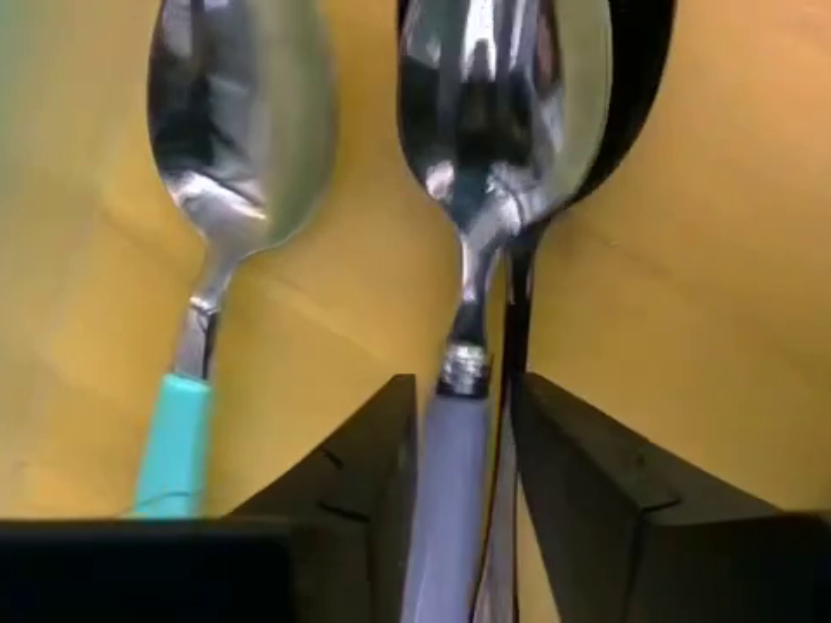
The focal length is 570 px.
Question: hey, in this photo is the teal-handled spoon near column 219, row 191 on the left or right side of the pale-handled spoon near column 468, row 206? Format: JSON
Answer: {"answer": "left"}

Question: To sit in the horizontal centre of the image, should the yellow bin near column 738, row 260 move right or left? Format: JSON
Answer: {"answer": "left"}

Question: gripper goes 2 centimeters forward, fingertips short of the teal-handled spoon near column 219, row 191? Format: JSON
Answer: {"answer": false}

